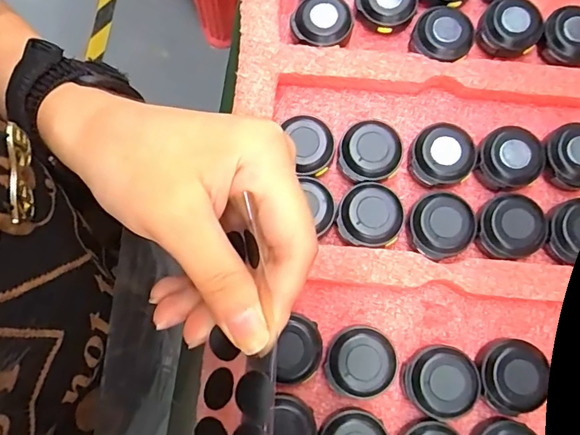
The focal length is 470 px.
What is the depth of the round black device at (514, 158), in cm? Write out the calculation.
Edges: (477, 158), (545, 158)
True span ~ 3.1 cm
Span in pixels = 545 - 477 = 68 px
Depth = focal length * true span / span in pixels = 470 * 3.1 / 68 = 21.4 cm
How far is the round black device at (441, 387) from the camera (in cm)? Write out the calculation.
Edges: (402, 382), (480, 382)
True span ~ 3.2 cm
Span in pixels = 480 - 402 = 78 px
Depth = focal length * true span / span in pixels = 470 * 3.2 / 78 = 19.3 cm
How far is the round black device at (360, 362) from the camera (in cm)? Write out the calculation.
Edges: (360, 325), (360, 399)
True span ~ 3.1 cm
Span in pixels = 399 - 325 = 74 px
Depth = focal length * true span / span in pixels = 470 * 3.1 / 74 = 19.7 cm
